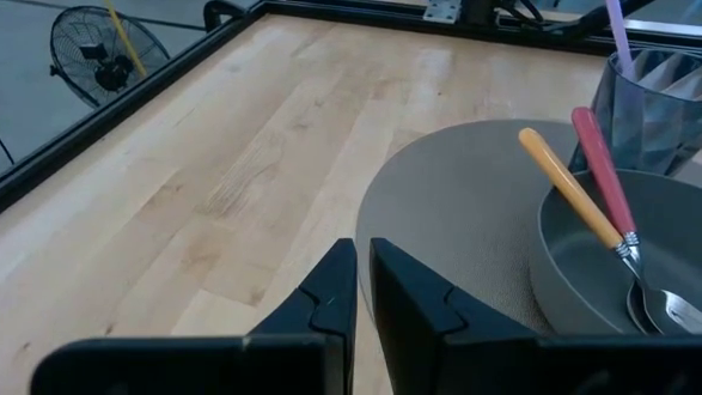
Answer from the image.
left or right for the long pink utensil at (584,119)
right
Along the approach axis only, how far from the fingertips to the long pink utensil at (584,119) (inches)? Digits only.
7.4
